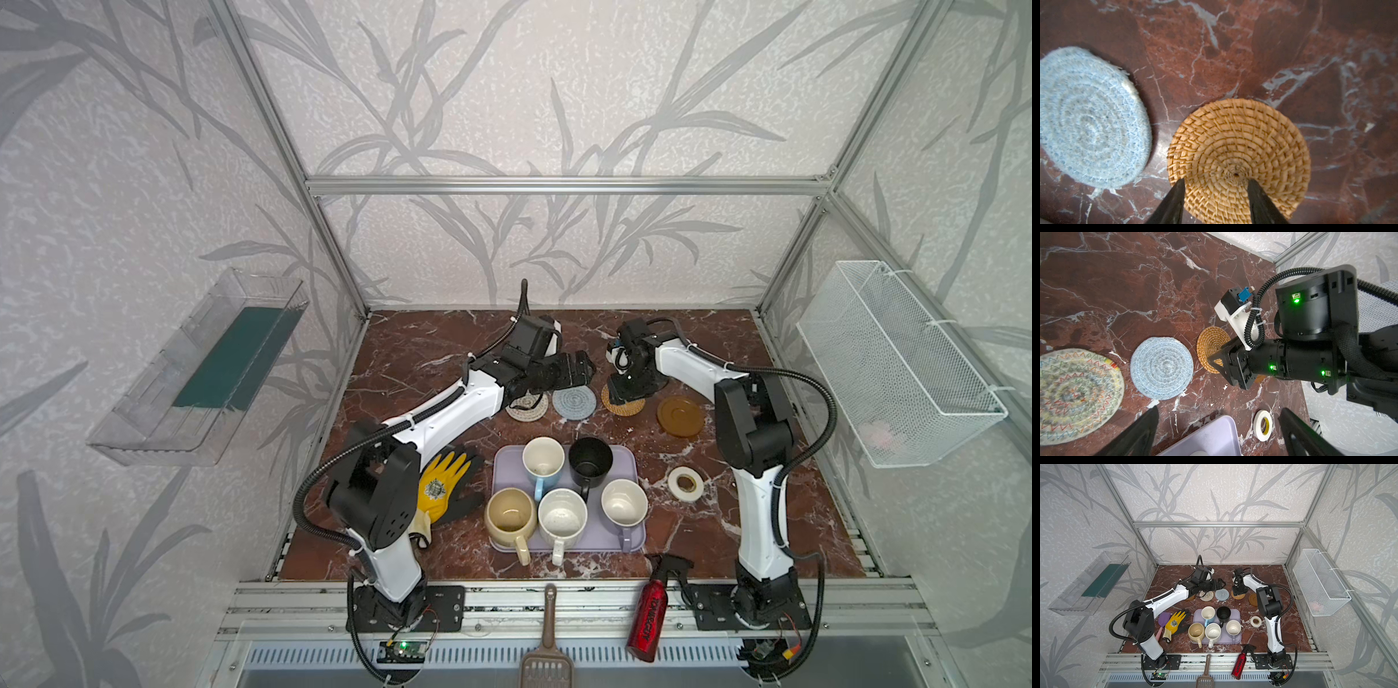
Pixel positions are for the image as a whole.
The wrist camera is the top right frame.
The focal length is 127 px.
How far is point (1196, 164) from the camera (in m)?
0.099
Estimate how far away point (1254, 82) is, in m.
0.085
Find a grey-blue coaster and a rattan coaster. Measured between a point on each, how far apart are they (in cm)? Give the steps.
Grey-blue coaster: at (1088, 120), depth ≈ 10.0 cm
Rattan coaster: at (1239, 136), depth ≈ 8.9 cm
Gap across the image ≈ 11.7 cm
Depth gap = 10.0 − 8.9 = 1.1 cm
Distance = √(gap across the image² + depth gap²) = √(11.7² + 1.1²) = 11.8 cm
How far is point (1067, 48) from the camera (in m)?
0.090
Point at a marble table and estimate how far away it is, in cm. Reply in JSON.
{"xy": [1233, 48], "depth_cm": 8.2}
